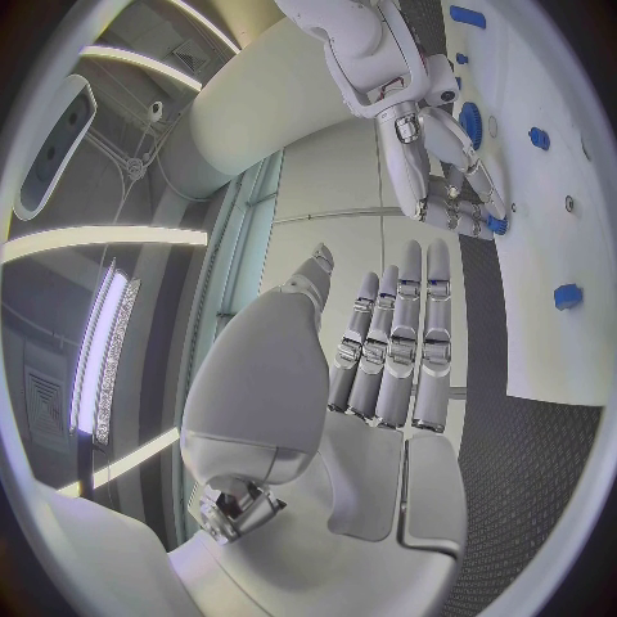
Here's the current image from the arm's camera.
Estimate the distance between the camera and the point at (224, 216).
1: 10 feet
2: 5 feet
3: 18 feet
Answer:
2: 5 feet
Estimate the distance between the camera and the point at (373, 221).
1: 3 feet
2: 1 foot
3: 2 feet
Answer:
1: 3 feet
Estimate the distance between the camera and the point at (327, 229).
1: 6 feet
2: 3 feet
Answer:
2: 3 feet
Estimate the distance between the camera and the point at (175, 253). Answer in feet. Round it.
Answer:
5 feet
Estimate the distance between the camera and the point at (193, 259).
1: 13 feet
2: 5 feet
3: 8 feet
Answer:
2: 5 feet
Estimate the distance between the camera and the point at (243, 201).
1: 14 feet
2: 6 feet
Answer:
2: 6 feet
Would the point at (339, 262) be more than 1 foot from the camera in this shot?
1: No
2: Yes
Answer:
2: Yes
